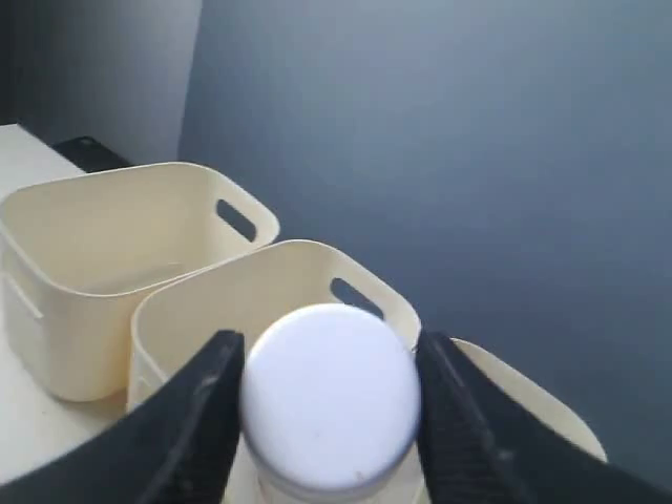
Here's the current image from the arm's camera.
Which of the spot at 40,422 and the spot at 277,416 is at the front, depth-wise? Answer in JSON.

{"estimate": "spot at 277,416"}

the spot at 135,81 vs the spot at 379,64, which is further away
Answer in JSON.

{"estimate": "spot at 135,81"}

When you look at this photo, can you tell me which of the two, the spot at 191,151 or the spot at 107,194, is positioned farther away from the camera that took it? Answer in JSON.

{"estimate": "spot at 191,151"}

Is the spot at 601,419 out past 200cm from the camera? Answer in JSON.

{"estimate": false}

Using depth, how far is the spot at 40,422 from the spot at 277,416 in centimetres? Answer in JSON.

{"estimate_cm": 47}

